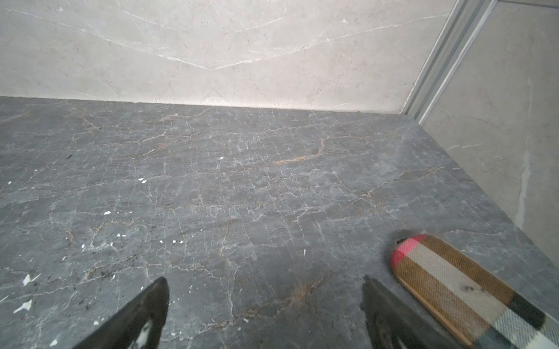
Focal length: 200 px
up or down, gripper frame, gripper line to the plaid pouch located at [453, 287], how far
Report lengths in centimetres. No need to be exact. Answer: 6 centimeters down.
In this picture, the plaid pouch located at [453, 287] is left of the gripper or right? Answer: Right.
How far ahead of your fingertips is the plaid pouch located at [453, 287], counting only the way the gripper faces? Report lengths in centimetres. No need to be exact. Answer: 4 centimeters.
